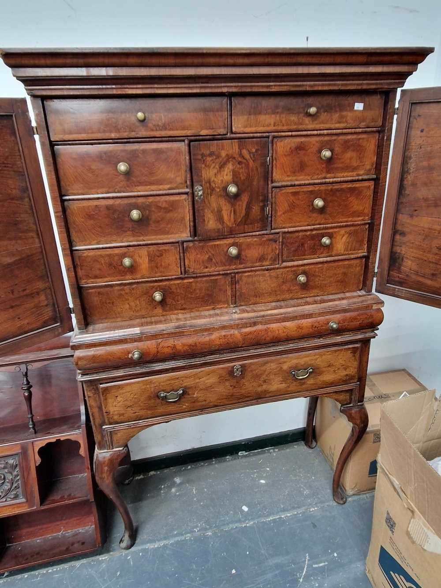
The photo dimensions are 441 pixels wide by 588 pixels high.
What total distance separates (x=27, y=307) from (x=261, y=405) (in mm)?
1477

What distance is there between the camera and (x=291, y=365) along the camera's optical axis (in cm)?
155

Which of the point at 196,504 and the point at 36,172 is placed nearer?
the point at 36,172

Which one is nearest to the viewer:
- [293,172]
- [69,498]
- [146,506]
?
[293,172]

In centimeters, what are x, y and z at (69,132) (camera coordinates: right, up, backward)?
(-45, 49, -117)

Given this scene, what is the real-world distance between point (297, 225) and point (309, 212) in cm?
6

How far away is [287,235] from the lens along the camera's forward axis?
1.44 meters

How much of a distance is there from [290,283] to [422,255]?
1.75 feet

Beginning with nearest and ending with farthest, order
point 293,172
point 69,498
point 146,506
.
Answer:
1. point 293,172
2. point 69,498
3. point 146,506

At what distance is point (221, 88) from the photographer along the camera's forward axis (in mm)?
1206

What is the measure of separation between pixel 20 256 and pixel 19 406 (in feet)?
2.74

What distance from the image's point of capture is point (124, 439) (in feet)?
4.89

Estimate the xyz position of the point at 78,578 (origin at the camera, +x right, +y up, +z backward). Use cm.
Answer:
(-62, -125, -171)

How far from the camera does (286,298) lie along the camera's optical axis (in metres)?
1.54

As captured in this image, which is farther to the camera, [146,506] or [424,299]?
[146,506]

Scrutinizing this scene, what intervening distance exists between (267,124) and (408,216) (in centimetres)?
68

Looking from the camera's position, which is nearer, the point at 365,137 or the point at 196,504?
the point at 365,137

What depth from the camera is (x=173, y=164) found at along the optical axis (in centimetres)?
127

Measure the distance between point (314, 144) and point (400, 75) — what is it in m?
0.36

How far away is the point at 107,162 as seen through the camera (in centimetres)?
122

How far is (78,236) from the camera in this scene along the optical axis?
1.28m

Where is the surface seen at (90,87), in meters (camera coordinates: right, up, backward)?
(-0.38, 0.60, -1.13)

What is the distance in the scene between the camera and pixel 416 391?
2.12m
